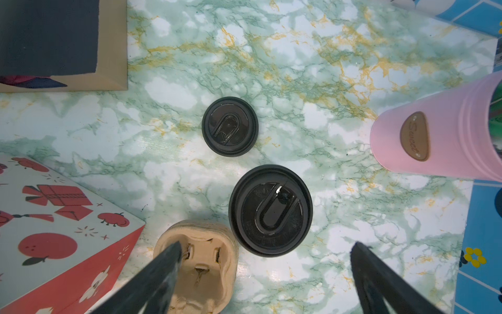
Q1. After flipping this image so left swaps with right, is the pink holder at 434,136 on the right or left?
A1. Left

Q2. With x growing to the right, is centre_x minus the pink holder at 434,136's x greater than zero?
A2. No

